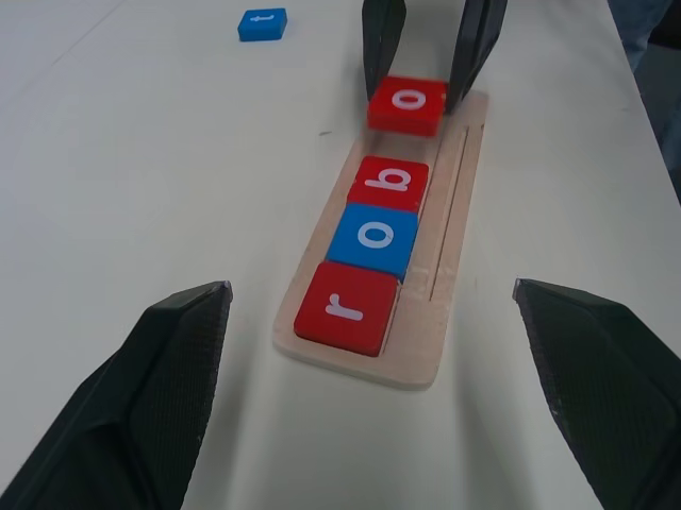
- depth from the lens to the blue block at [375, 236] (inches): 5.8
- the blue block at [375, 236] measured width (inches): 1.1
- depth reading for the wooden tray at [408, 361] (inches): 4.9
